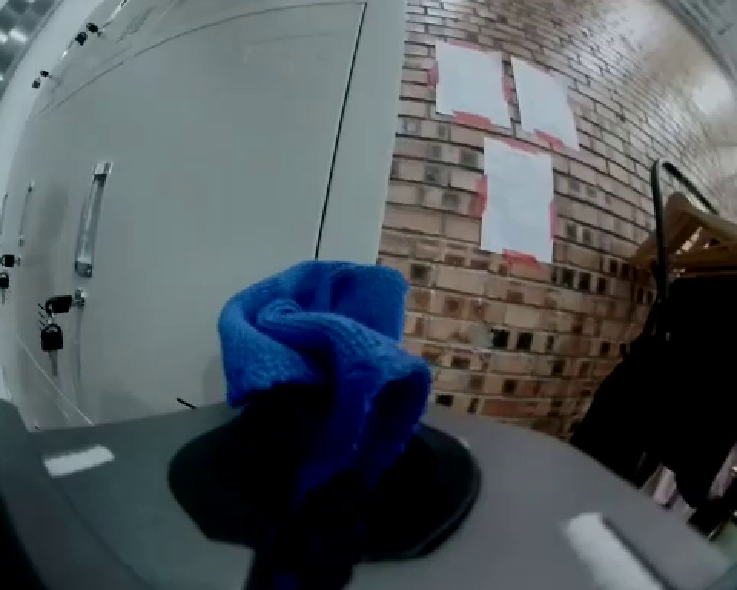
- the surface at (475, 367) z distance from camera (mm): 558
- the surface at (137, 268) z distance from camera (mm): 115
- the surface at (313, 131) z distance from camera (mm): 108
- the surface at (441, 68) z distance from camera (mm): 496
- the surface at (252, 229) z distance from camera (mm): 112
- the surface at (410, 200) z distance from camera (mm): 531
